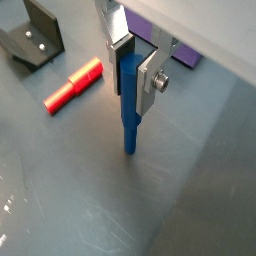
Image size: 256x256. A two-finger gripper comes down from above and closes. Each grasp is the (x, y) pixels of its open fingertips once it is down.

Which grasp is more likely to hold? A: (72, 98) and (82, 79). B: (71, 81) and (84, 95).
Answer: B

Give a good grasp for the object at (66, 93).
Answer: [[81, 65], [101, 91]]

